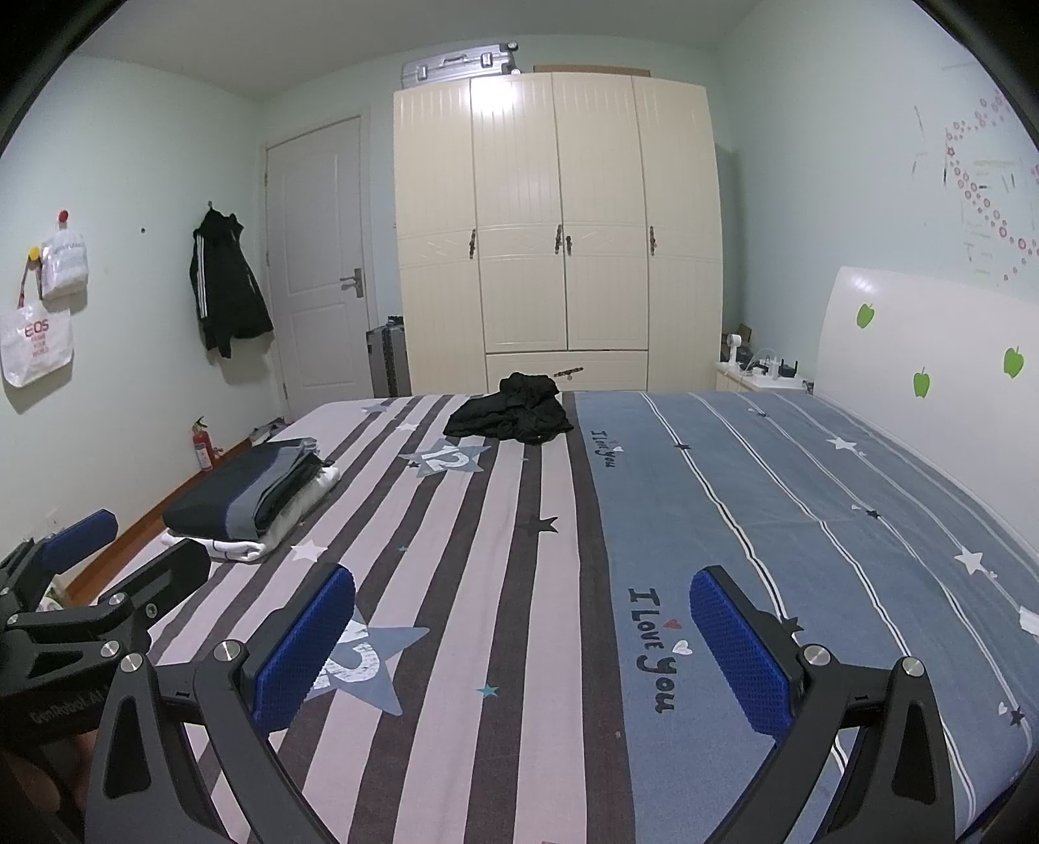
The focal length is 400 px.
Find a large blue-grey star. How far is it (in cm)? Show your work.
Pixel: (441, 455)
Opposite edges: (407, 460), (480, 453)
Size in the image = √((480 - 407)² + (460 - 453)²) = 73 px
Physical size ≈ 16.8 cm
Distance = focal length · physical size / size in the image = 400 · 16.8 / 73 = 92.1 cm
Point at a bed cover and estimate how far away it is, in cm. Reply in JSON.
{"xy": [525, 681], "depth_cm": 36.1}
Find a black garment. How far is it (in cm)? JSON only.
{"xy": [525, 411], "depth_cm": 99.2}
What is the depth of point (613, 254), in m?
1.645
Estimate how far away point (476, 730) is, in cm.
30.7
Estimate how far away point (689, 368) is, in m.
1.829
